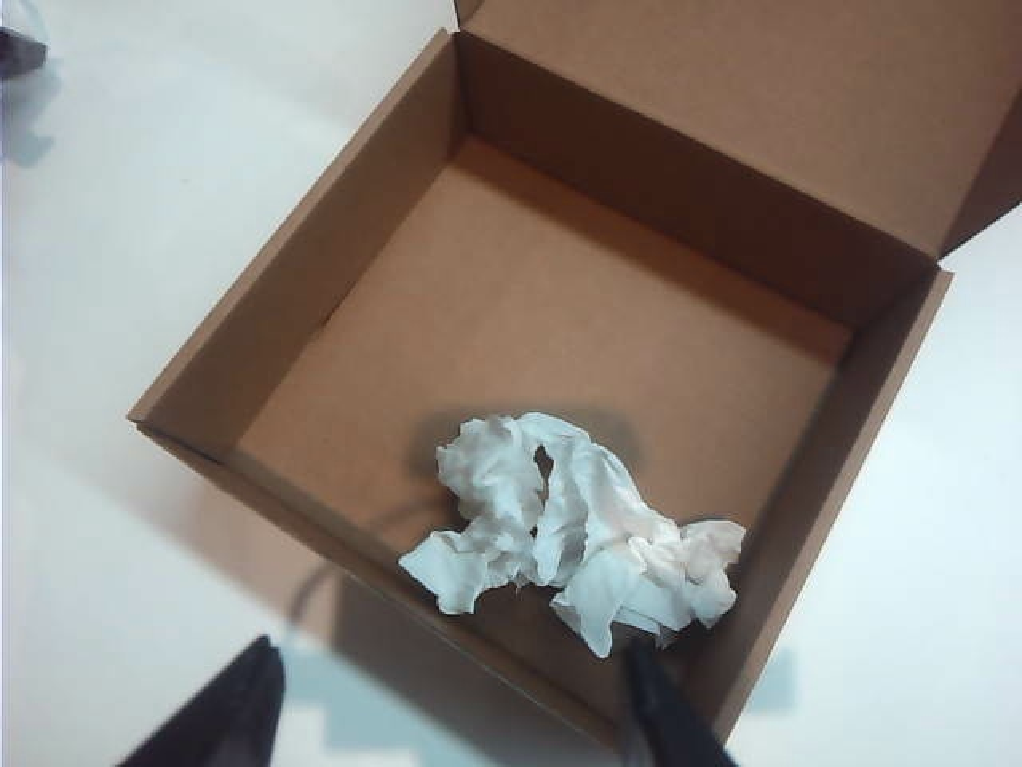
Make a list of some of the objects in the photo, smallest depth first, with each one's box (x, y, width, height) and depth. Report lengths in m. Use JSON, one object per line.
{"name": "crumpled white tissue", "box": [399, 412, 345, 245], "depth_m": 0.243}
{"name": "brown cardboard box", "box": [131, 0, 891, 741], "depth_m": 0.301}

